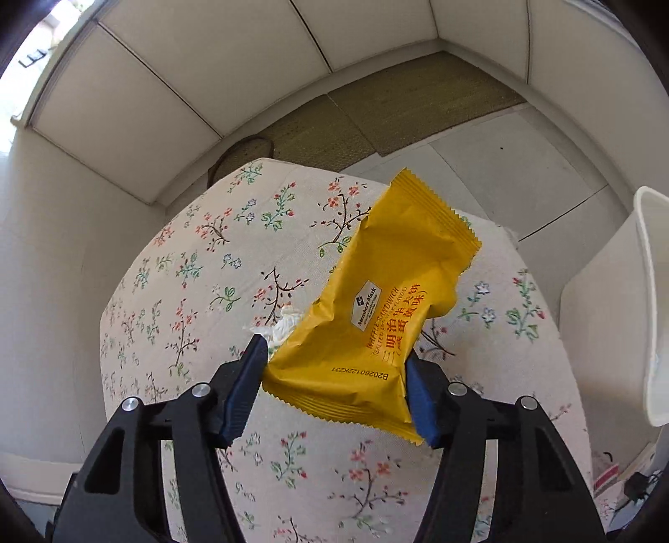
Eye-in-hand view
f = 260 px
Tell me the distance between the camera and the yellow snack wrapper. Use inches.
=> 4 in
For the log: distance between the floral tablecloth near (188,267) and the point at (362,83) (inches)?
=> 31 in
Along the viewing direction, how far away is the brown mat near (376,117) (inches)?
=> 23 in
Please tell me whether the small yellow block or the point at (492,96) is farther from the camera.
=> not in the image
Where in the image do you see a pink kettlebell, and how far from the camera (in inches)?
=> pink kettlebell not visible
